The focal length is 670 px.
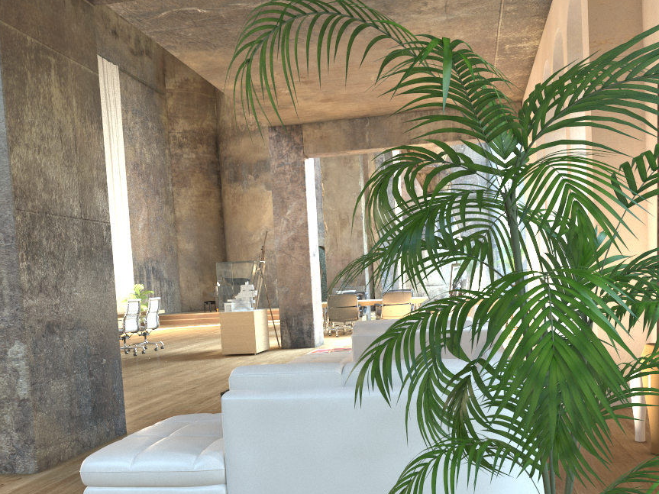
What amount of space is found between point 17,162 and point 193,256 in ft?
75.7

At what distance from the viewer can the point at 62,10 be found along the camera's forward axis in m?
4.95

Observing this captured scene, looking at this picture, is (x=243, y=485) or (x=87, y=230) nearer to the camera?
(x=243, y=485)

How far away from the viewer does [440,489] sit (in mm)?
2646

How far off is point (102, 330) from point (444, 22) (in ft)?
16.4

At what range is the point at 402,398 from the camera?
106 inches

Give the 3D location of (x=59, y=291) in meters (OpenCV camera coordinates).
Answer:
(-1.80, 0.30, 4.53)

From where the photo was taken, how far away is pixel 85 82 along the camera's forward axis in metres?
5.13

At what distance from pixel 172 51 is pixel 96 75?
2.96 metres

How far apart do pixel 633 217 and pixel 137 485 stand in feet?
13.3

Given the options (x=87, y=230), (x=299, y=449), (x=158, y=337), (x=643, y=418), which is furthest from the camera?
(x=158, y=337)

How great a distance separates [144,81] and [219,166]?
4.48 meters

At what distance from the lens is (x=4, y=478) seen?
4.01 m

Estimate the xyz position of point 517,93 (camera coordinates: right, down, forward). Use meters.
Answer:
(2.89, -2.34, 10.61)

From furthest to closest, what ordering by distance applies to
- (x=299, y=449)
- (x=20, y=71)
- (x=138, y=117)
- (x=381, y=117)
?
(x=138, y=117), (x=381, y=117), (x=20, y=71), (x=299, y=449)

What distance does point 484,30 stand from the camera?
26.0 feet

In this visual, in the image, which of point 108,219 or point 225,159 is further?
point 225,159

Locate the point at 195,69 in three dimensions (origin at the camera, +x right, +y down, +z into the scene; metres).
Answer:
(-1.67, -2.19, 8.78)

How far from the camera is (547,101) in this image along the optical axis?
169 centimetres

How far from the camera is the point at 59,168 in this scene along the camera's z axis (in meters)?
4.69

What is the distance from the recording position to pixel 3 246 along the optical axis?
418cm

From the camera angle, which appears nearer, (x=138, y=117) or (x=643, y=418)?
(x=643, y=418)

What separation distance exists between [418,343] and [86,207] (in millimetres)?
2957
